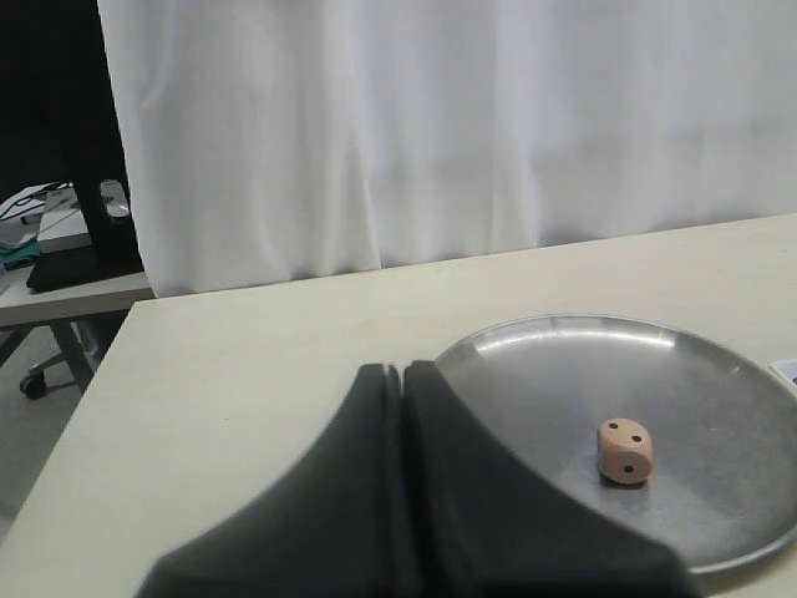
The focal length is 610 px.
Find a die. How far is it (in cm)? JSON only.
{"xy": [623, 450], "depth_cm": 37.1}
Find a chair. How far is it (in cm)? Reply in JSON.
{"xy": [35, 385], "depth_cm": 166.5}
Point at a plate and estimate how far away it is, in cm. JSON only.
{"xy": [709, 374], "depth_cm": 46.7}
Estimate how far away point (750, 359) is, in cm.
48.0
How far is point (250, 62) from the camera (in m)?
0.58
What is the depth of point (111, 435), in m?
0.47
